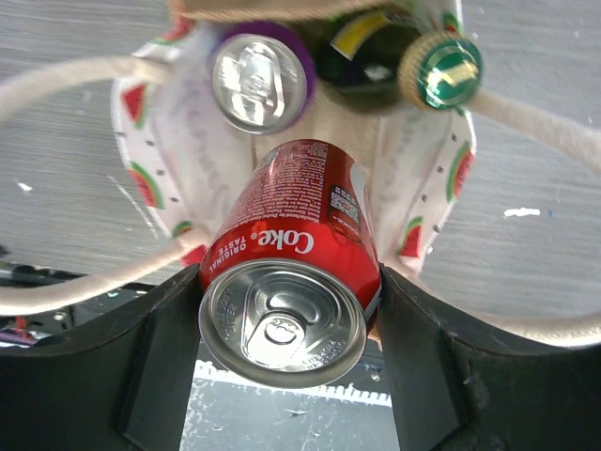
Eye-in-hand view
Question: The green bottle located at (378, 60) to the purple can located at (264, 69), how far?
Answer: 0.062 m

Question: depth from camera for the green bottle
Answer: 0.184 m

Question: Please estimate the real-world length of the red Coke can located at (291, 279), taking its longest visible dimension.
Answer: 0.103 m

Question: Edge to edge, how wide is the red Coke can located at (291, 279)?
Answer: 0.057 m

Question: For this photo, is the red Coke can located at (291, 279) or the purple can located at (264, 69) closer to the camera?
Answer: the red Coke can

